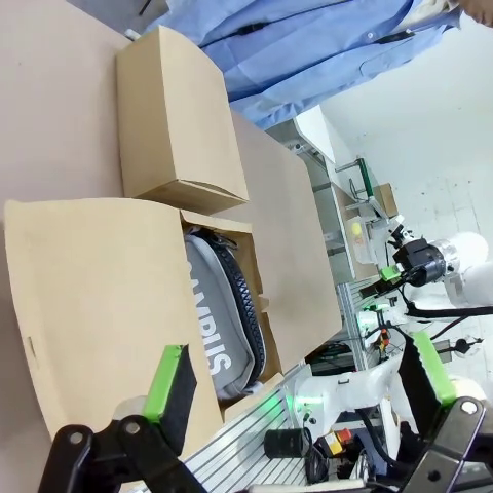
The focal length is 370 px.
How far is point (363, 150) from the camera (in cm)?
341.0
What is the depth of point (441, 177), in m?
3.131
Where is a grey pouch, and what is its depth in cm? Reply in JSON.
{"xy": [232, 338], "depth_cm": 45.1}
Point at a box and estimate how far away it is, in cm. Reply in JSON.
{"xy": [180, 158], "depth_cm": 41.4}
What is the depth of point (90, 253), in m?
0.283
